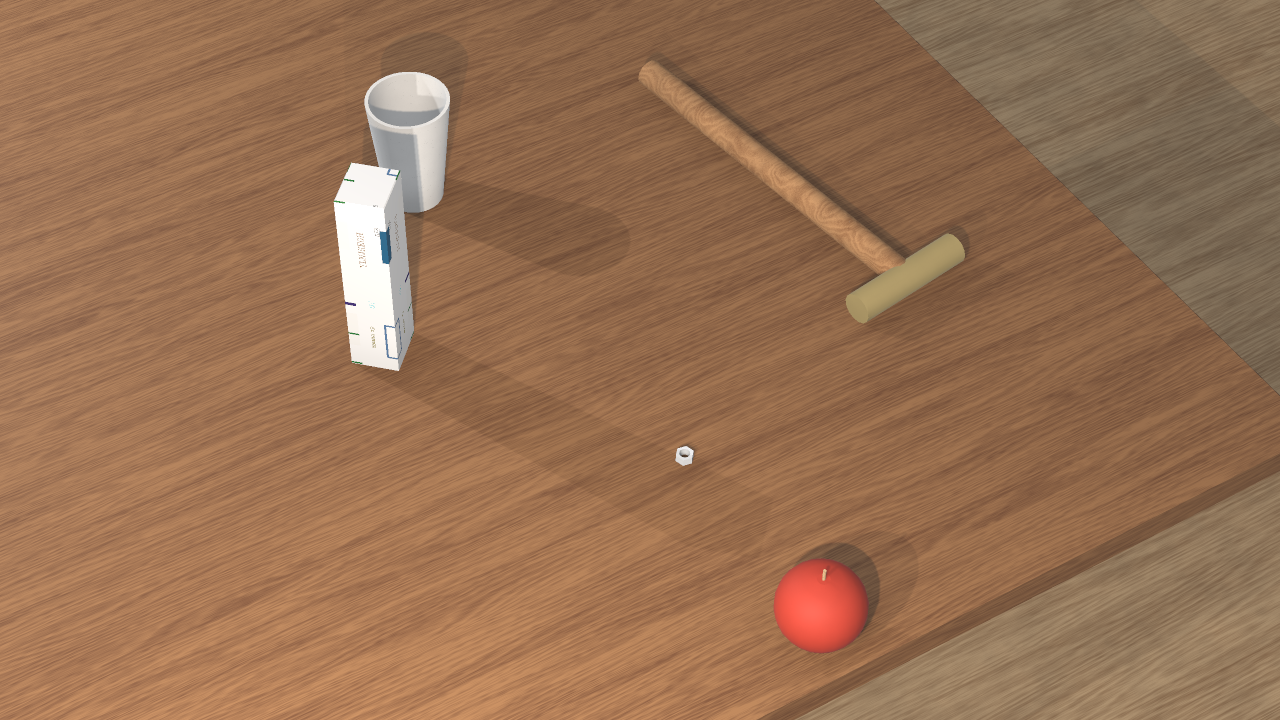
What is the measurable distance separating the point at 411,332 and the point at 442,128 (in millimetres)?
175

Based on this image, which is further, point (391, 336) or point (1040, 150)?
point (1040, 150)

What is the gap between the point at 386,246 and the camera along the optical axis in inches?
74.35

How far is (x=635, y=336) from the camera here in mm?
2022

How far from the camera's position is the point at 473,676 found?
179.6 centimetres

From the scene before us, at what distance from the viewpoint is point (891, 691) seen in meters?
2.56

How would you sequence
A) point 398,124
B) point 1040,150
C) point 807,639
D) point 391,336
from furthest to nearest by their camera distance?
1. point 1040,150
2. point 398,124
3. point 391,336
4. point 807,639

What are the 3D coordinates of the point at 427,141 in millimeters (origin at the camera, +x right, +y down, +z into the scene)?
(-175, -180, 2049)

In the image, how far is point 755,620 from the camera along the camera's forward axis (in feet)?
6.01

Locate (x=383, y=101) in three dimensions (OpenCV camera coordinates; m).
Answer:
(-0.214, -0.216, 2.082)

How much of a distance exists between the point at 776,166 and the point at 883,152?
0.11 m

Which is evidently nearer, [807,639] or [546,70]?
[807,639]

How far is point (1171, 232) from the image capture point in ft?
9.89

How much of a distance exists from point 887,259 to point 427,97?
0.41 meters

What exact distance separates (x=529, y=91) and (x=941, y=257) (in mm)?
415

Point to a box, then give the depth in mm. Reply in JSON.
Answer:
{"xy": [374, 265], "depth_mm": 1907}

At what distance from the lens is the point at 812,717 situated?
253.9 centimetres

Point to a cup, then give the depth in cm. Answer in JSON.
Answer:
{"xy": [411, 133], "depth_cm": 203.5}

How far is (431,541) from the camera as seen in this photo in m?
1.88
